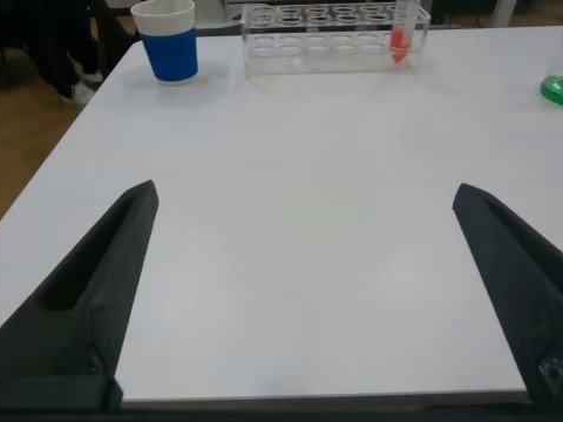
- So how far away from us is the point at column 115, row 168 in this picture?
[A] 372 millimetres
[B] 1677 millimetres
[C] 175 millimetres
[D] 789 millimetres
- [A]
- How far off is the point at column 7, row 138 from whoever took this picture?
[A] 6292 millimetres
[B] 4108 millimetres
[C] 2682 millimetres
[D] 1751 millimetres
- [D]
- Guess how far the point at column 222, row 393 is from the lens.
[A] 445 millimetres
[B] 215 millimetres
- [B]
- Determine whether the point at column 56, row 257 or the point at column 405, row 340 is closer to the camera.
[A] the point at column 405, row 340
[B] the point at column 56, row 257
- [A]
- The point at column 495, row 20 — depth?
[A] 1022 millimetres
[B] 1734 millimetres
[C] 2942 millimetres
[D] 602 millimetres
- [B]
- For this image, determine the depth of the point at column 176, row 235.
[A] 64 millimetres
[B] 305 millimetres
[C] 108 millimetres
[D] 182 millimetres
- [B]
